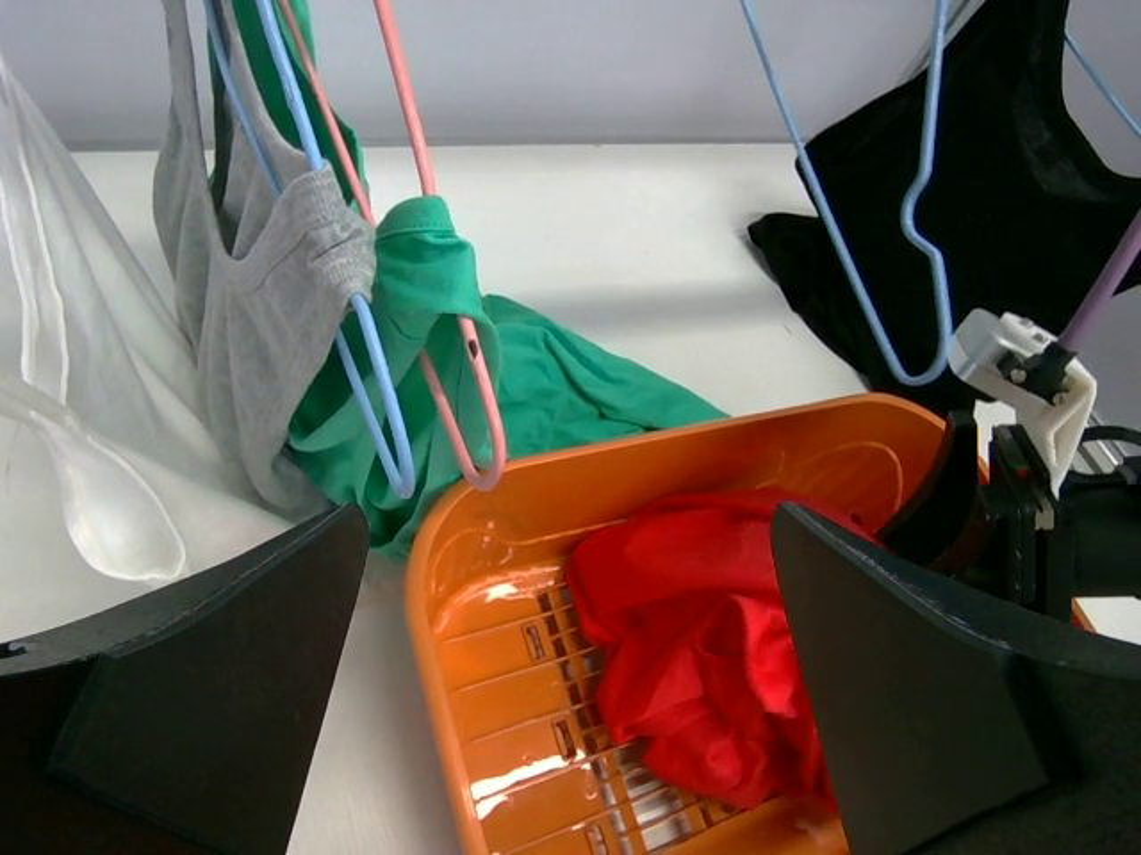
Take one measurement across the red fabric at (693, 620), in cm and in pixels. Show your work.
True size ~ 18.2 cm
Opposite edges: (684, 496), (708, 795)
Size in pixels = sqrt((708 - 684)**2 + (795 - 496)**2) = 300 px
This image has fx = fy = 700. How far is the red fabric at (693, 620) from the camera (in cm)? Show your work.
Distance from the camera = focal length * true size / size in pixels = 700 * 18.2 / 300 = 42.5 cm
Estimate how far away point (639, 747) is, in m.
0.46
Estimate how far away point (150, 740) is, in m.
0.08
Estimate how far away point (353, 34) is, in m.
0.62
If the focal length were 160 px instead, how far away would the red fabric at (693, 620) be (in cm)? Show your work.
Distance from the camera = focal length * true size / size in pixels = 160 * 18.2 / 300 = 9.7 cm
